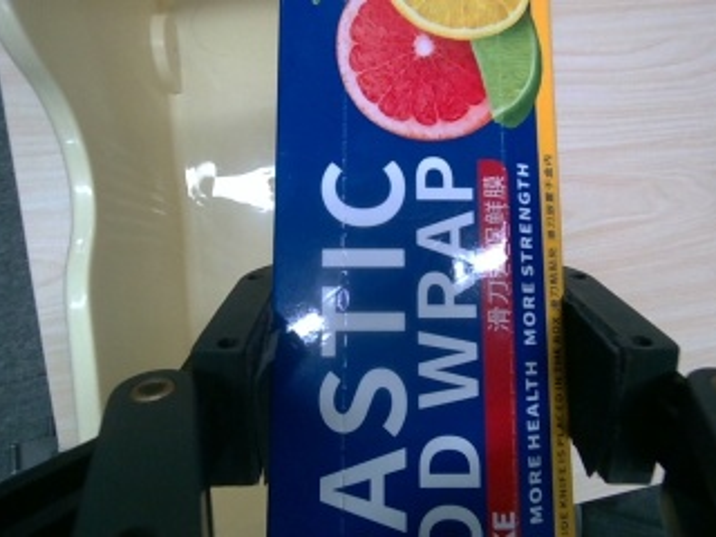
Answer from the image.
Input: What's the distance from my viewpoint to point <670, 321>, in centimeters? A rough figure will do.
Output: 41 centimeters
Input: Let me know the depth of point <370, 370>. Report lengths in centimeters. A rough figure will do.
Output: 8 centimeters
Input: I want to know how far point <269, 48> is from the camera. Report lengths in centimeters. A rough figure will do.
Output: 36 centimeters
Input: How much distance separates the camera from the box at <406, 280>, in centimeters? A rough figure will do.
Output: 9 centimeters
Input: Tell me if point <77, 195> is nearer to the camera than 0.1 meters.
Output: No
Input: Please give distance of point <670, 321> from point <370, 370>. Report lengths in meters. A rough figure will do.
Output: 0.42 meters
